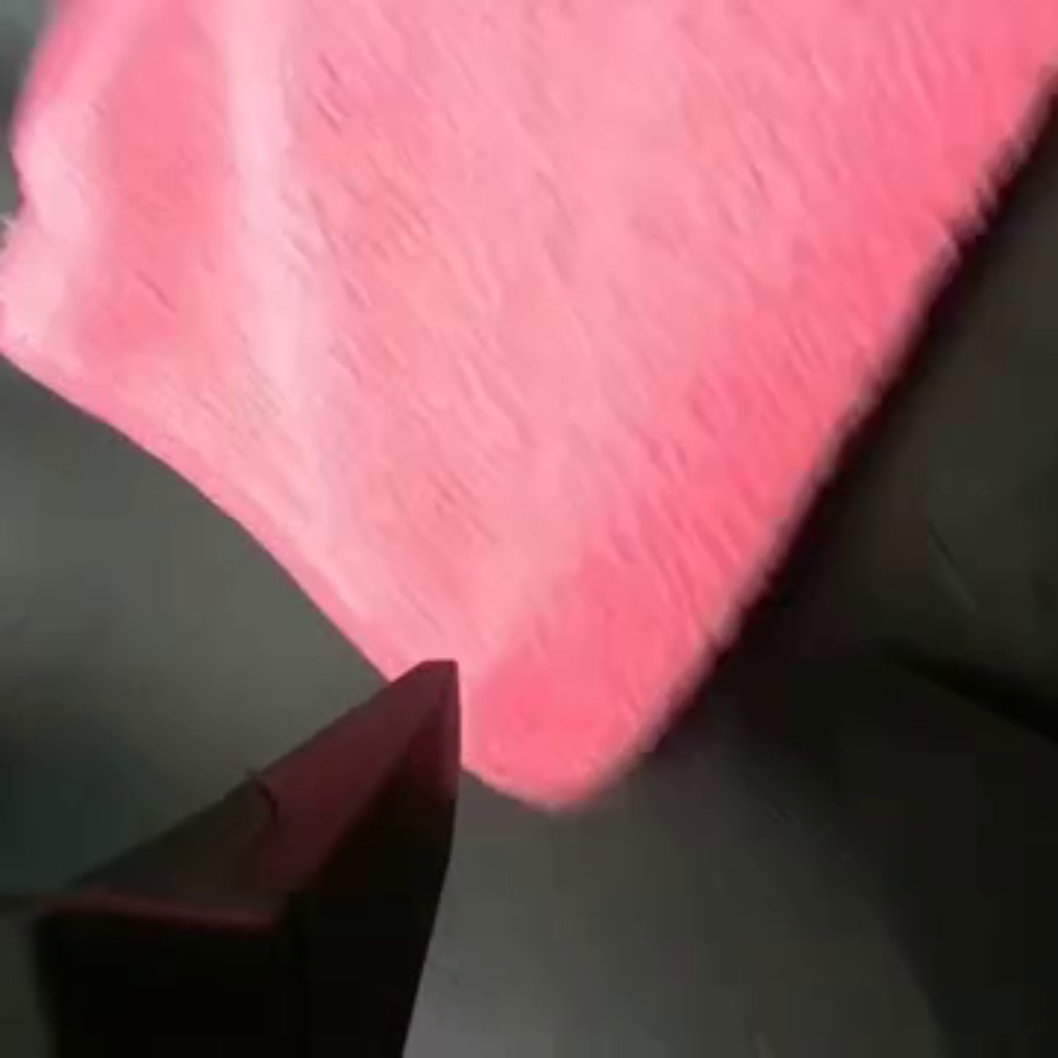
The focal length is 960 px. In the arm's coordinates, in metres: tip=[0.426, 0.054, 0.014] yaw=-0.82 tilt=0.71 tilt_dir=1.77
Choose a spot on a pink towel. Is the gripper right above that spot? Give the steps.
Pink towel: at (471, 263)
Where the gripper would land: (715, 677)
Offset right in the picture ≈ -0.034 m
Offset up in the picture ≈ 0.056 m
Picture right, in the arm's axes = (cos(yaw), sin(yaw)) = (cos(-0.82), sin(-0.82)) = (0.682, -0.731)
Picture up, in the arm's axes = (-sin(yaw), cos(yaw)) = (0.731, 0.682)
Move = offset right * picture right + offset up * picture up = -0.034 * (0.682, -0.731) + 0.056 * (0.731, 0.682) = (0.018, 0.063) m
Target = tip + move = (0.426, 0.054) + (0.018, 0.063) = (0.444, 0.117) m
Length of the move = sqrt(0.018^2 + 0.063^2) = 0.066 m
Lined up (within 0.02 m)? 0.066 >= 0.02, so no
